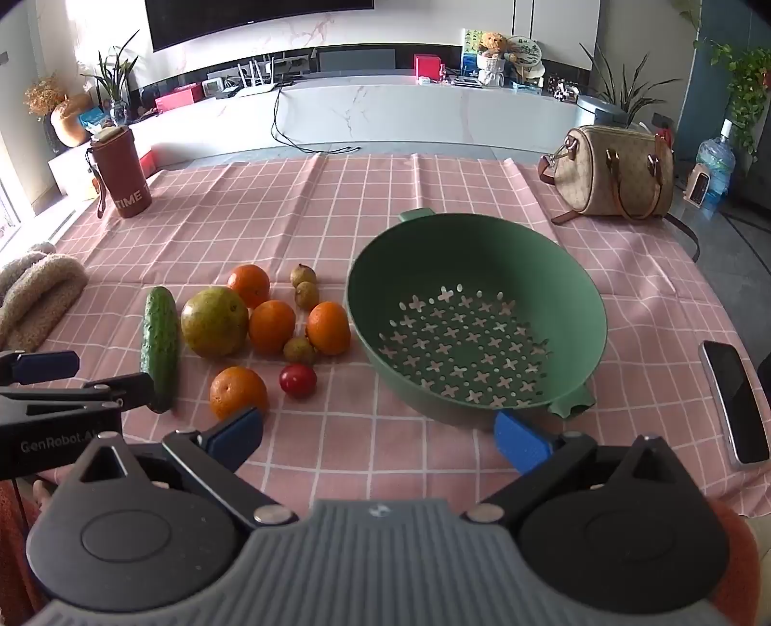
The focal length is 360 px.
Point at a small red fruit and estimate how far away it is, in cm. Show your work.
Location: (295, 379)
Edge pixels: (298, 363), (298, 397)
Apparent size = 397 - 363 = 34 px
Physical size ≈ 2.7 cm
Depth = focal length * physical size / apparent size = 360 * 2.7 / 34 = 28.6 cm
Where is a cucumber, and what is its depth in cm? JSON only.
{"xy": [159, 355], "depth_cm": 27.5}
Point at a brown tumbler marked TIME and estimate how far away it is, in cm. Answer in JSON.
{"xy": [119, 172], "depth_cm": 44.4}
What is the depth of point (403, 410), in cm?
27.6
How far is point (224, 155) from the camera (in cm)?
162.0
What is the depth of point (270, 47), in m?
1.40
